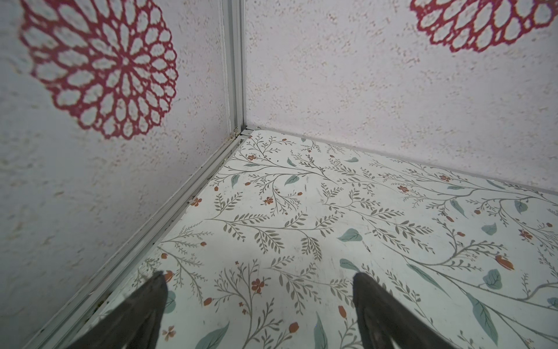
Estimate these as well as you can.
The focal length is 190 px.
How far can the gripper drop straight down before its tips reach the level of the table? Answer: 11.6 centimetres
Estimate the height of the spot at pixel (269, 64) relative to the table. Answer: 11.9 centimetres
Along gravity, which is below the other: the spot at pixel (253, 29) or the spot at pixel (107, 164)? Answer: the spot at pixel (107, 164)
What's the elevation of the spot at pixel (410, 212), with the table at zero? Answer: 0.0 centimetres
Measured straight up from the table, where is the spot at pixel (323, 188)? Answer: 0.0 centimetres
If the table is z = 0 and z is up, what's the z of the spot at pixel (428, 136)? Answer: 3.2 centimetres
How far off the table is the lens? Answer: 21.5 centimetres
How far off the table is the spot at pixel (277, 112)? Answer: 2.4 centimetres
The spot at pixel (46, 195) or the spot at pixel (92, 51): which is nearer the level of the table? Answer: the spot at pixel (46, 195)
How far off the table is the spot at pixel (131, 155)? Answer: 5.8 centimetres
